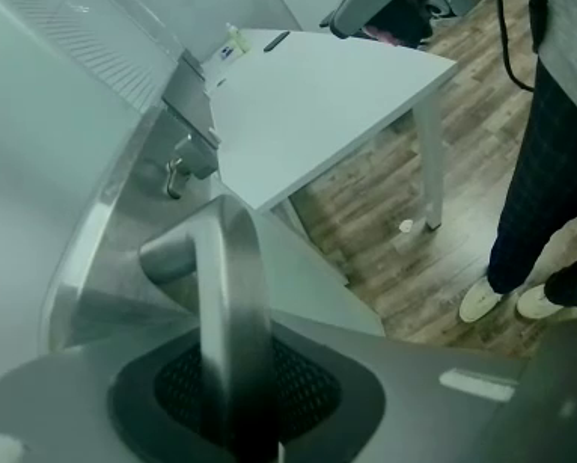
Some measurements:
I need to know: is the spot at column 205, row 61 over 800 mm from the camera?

Yep

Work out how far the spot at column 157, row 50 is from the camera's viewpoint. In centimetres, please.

77.5 cm

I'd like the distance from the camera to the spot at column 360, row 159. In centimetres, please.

127.3 cm

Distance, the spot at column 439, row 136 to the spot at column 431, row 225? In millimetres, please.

461 mm

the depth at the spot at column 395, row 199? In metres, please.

1.073 m

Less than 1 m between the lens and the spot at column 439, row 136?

Yep

